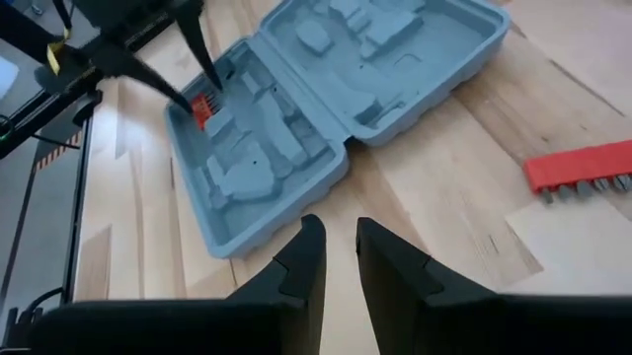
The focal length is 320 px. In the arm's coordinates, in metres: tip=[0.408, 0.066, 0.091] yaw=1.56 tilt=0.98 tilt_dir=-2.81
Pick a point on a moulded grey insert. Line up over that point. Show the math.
Moulded grey insert: pixel (348, 64)
Going straight down, the gripper lands at: (407, 287)
Gap right in the image ≈ -0.020 m
Gap up in the image ≈ 0.181 m
Image right, in the arm's axes = (cos(yaw), sin(yaw)) = (cos(1.56), sin(1.56)) = (0.011, 1.000)
Image up, in the arm's axes = (-sin(yaw), cos(yaw)) = (-1.000, 0.011)
Move = gap right * image right + gap up * image up = -0.020 * (0.011, 1.000) + 0.181 * (-1.000, 0.011) = (-0.181, -0.018) m
Goal = tip + move = (0.408, 0.066) + (-0.181, -0.018) = (0.227, 0.048) m
Length of the move = sqrt((-0.181)^2 + (-0.018)^2) = 0.182 m
Lined up before the move (within 0.02 m)? 0.182 >= 0.02, so no
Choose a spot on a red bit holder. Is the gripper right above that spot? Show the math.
Red bit holder: pixel (585, 168)
Going straight down, the gripper lands at: (407, 287)
Gap right in the image ≈ 0.098 m
Gap up in the image ≈ 0.048 m
Image right, in the arm's axes = (cos(yaw), sin(yaw)) = (cos(1.56), sin(1.56)) = (0.011, 1.000)
Image up, in the arm's axes = (-sin(yaw), cos(yaw)) = (-1.000, 0.011)
Move = gap right * image right + gap up * image up = 0.098 * (0.011, 1.000) + 0.048 * (-1.000, 0.011) = (-0.047, 0.099) m
Goal = tip + move = (0.408, 0.066) + (-0.047, 0.099) = (0.361, 0.165) m
Length of the move = sqrt((-0.047)^2 + 0.099^2) = 0.110 m
Lined up (within 0.02 m)? 0.110 >= 0.02, so no
